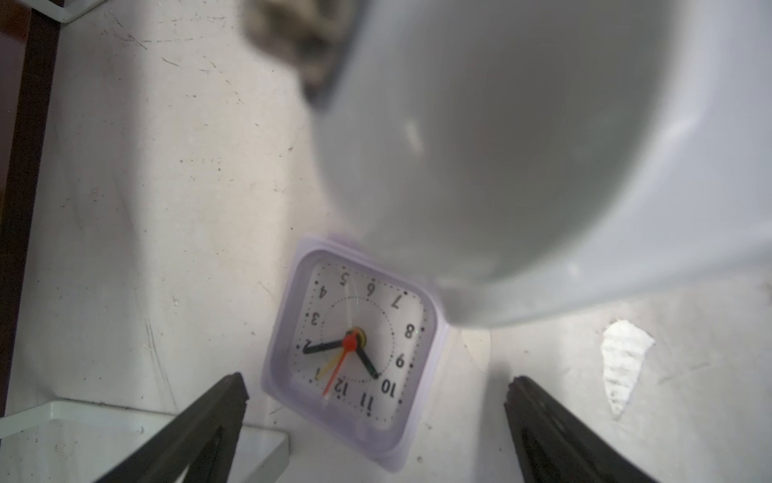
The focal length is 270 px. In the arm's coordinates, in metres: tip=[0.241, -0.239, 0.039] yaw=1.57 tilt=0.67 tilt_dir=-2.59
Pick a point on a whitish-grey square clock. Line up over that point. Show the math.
Whitish-grey square clock: at (351, 356)
Spot straight below the gripper: (381, 390)
Offset right in the picture ≈ -0.011 m
Offset up in the picture ≈ 0.010 m
Picture right, in the arm's axes = (cos(yaw), sin(yaw)) = (cos(1.57), sin(1.57)) = (0.001, 1.000)
Picture up, in the arm's axes = (-sin(yaw), cos(yaw)) = (-1.000, 0.001)
Move = offset right × picture right + offset up × picture up = -0.011 × (0.001, 1.000) + 0.010 × (-1.000, 0.001) = (-0.010, -0.011) m
New position = tip + move = (0.241, -0.239) + (-0.010, -0.011) = (0.231, -0.250) m
Distance to move = √((-0.010)² + (-0.011)²) = 0.015 m
Lined up before the move (within 0.02 m)? 0.015 < 0.02, so yes
